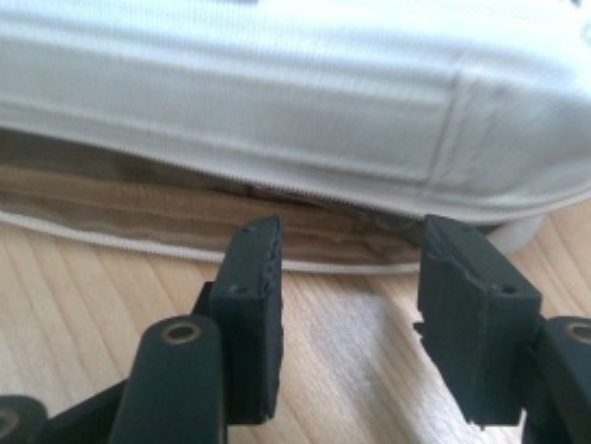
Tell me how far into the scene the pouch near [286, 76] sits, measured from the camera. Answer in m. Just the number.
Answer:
0.090
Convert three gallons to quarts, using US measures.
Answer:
12 quarts
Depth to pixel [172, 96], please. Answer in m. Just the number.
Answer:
0.097
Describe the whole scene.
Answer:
A white fabric case lies on a pale wood-grain surface, with its zipper open so that a brownish interior shows. Two dark, blocky gripper jaws reach in from the bottom of the view, spread apart with nothing held between them.
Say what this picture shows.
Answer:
A dark two-jawed gripper is positioned in front of a white fabric case with an open zipper and a brown interior, on a wooden surface.
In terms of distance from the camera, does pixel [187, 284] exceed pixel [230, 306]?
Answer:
Yes.
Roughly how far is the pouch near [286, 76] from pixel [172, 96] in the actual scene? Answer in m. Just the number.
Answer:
0.025
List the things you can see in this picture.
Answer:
A white zippered fabric case, a light wooden surface and two dark gripper jaws are in view.
